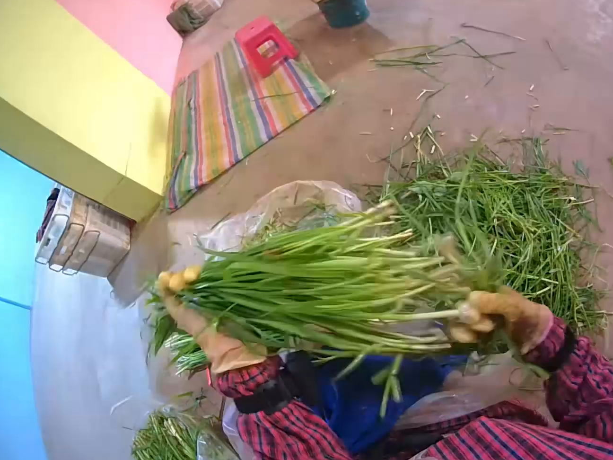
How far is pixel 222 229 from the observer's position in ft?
3.52

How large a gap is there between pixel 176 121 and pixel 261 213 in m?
1.30

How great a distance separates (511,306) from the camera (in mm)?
245

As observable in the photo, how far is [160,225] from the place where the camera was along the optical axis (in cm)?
158.2

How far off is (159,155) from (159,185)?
248 mm

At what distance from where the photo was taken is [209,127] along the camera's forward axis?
157.1 centimetres

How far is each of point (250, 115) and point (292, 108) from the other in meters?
0.27

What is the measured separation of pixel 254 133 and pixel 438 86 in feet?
2.78

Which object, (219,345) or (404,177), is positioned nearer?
(219,345)

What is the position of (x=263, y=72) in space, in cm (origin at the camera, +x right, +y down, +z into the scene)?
(-26.8, -91.4, 150.7)

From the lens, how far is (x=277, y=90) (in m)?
1.36

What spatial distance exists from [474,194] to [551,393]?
580 millimetres

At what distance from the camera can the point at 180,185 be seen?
4.725ft

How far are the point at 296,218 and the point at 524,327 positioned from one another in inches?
33.32

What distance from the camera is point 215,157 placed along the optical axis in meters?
1.40

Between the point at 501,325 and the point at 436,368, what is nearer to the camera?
the point at 501,325

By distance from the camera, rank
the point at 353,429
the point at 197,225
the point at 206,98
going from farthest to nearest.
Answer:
the point at 206,98
the point at 197,225
the point at 353,429

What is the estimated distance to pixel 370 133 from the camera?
3.425 ft

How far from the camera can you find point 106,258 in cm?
149.7

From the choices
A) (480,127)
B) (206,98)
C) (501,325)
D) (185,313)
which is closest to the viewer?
(501,325)

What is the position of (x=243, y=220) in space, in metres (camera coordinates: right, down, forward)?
(-0.234, -0.036, 1.070)

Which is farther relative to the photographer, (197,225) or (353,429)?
(197,225)

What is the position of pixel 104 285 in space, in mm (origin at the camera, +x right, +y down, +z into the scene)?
(-1357, 353, 1577)
